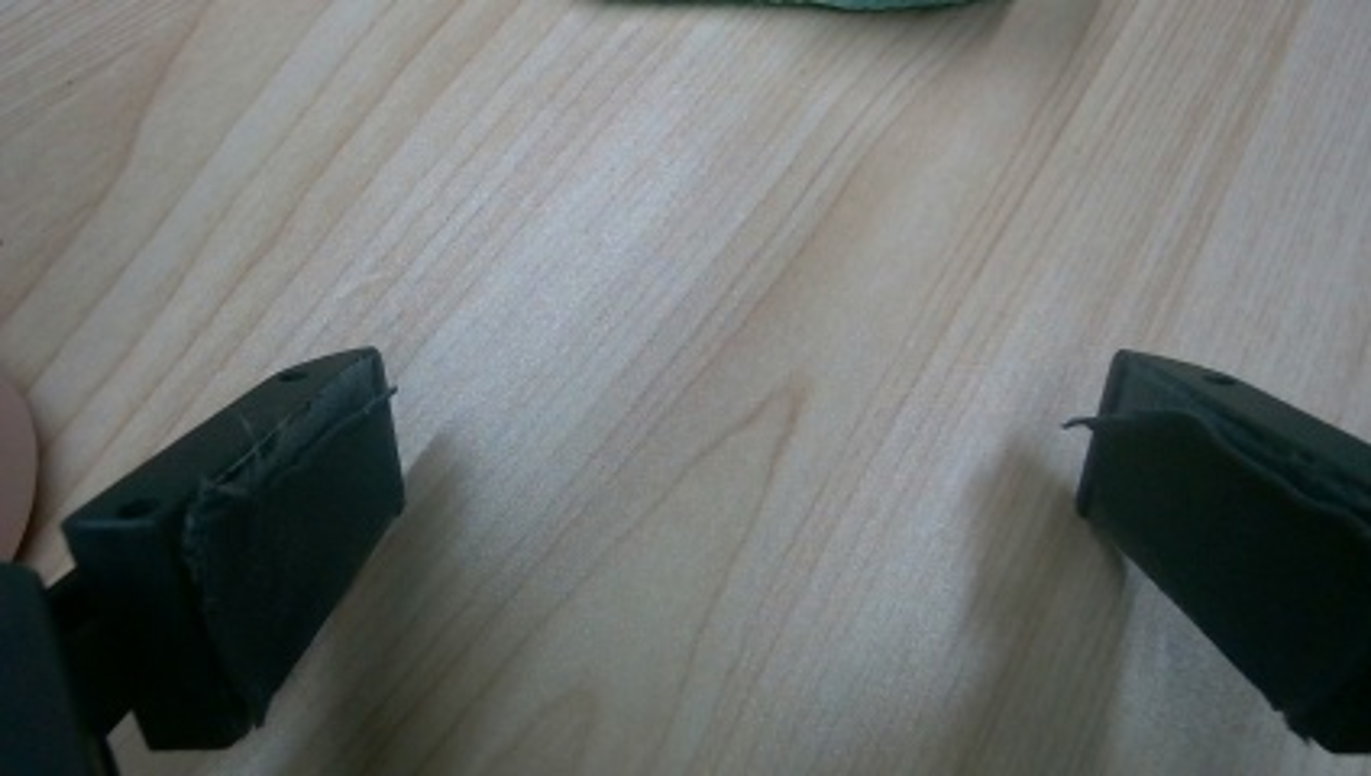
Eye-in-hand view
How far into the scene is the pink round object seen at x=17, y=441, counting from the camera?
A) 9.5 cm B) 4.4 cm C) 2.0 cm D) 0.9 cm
A

